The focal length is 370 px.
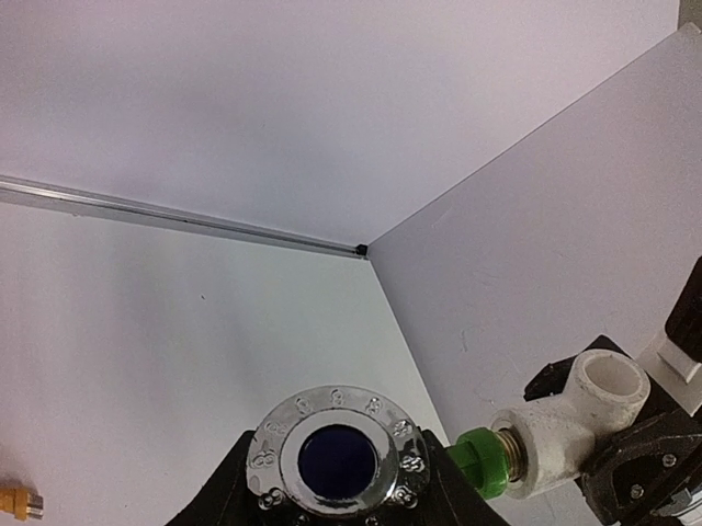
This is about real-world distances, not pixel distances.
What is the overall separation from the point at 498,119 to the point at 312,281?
17.75 inches

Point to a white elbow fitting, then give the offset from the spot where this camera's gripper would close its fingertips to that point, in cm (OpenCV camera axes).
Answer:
(570, 422), offset (8.1, 0.7, 1.3)

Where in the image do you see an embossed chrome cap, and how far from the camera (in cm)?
(337, 460), 6.5 cm

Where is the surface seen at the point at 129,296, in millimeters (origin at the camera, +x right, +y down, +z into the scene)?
(-233, 44, 365)

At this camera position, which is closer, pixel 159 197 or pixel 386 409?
pixel 386 409

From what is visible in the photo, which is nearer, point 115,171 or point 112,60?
point 112,60

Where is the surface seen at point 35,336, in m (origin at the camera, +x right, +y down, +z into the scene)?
(-0.281, 0.074, 0.258)

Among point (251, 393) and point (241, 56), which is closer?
point (241, 56)

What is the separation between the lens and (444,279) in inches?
30.82

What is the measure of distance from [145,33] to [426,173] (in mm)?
552

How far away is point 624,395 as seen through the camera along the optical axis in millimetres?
106

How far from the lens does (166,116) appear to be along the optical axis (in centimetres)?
36.4

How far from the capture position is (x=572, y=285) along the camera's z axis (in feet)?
2.051

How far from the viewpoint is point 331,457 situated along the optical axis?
65 mm

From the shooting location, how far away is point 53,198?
13.54 inches

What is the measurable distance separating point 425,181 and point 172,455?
0.637 m

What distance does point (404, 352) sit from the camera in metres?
0.756

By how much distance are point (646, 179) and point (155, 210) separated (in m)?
0.852

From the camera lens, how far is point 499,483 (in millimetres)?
103
